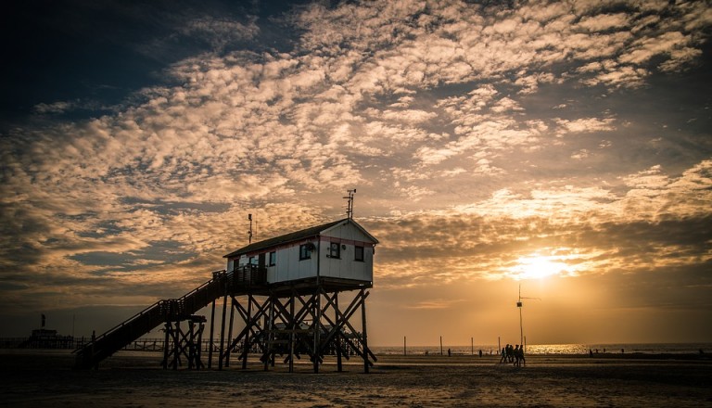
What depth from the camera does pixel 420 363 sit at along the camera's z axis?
2224 inches

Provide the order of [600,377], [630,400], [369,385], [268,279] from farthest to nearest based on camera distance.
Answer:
[268,279] > [600,377] > [369,385] > [630,400]

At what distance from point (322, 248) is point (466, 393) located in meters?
16.5

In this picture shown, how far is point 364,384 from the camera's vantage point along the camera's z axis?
25.5 metres

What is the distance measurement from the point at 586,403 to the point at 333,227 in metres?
21.2

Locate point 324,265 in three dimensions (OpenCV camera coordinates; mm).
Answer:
(-2133, 4112, 36062)

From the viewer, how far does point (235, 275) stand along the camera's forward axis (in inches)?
1644

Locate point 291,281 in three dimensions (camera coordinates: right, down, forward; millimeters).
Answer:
(-4562, 5481, 38281)

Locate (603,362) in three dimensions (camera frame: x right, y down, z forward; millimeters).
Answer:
(29227, 18629, 63719)

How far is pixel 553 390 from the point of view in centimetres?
2338

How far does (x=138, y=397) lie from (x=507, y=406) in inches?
477

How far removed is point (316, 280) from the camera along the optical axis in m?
36.2

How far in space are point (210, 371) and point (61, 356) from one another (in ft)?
103

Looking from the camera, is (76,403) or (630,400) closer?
(76,403)

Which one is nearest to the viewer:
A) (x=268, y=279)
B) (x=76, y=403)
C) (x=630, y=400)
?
(x=76, y=403)

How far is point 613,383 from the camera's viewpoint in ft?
92.2

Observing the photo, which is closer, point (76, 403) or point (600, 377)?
point (76, 403)

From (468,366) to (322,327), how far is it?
16.1 meters

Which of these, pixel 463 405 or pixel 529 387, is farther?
pixel 529 387

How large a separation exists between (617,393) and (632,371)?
844 inches

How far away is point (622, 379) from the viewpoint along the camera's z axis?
31.2 meters

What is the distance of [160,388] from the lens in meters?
21.5

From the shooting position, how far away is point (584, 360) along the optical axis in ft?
229
